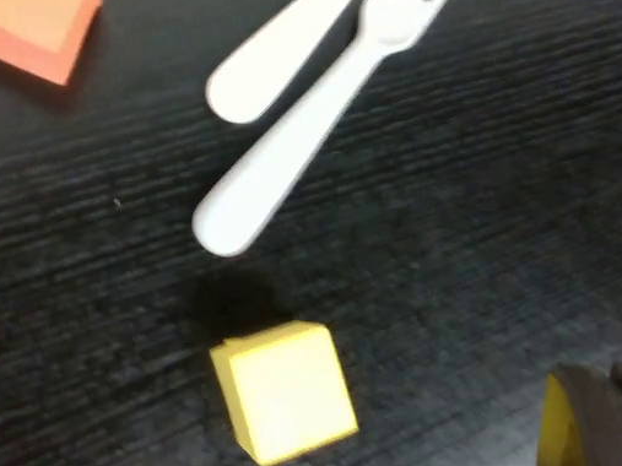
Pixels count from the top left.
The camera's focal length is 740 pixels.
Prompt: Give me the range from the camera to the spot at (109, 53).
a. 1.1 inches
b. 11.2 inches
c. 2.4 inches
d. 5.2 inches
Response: b. 11.2 inches

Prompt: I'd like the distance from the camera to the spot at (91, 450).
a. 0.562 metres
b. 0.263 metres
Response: b. 0.263 metres

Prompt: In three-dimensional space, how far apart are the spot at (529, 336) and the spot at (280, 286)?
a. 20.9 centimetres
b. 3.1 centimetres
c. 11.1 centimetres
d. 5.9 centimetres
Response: c. 11.1 centimetres

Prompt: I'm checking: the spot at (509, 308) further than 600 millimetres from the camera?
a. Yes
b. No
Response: b. No

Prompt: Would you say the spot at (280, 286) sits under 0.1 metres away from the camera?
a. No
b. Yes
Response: a. No

